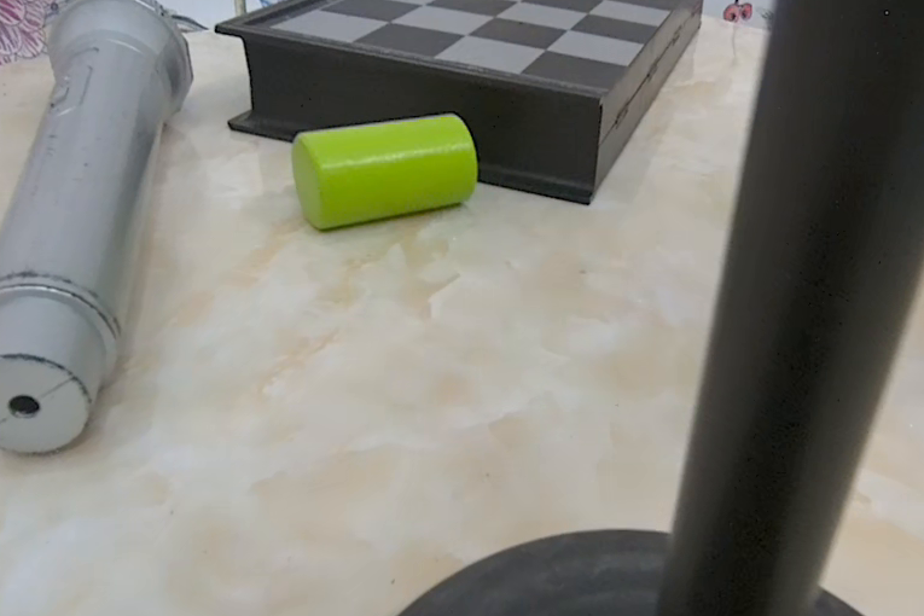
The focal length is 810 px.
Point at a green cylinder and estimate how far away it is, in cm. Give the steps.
Position in the image: (373, 170)
Edges: (296, 184), (474, 149)
Span in the image = √((474 − 296)² + (184 − 149)²) = 181 px
Actual span ≈ 6.0 cm
Depth = focal length × actual span / span in the image = 810 × 6.0 / 181 = 26.9 cm
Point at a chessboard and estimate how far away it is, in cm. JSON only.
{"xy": [526, 35], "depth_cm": 35.7}
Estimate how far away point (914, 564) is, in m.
0.18
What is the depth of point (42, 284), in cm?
18.2
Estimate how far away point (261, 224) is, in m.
0.28
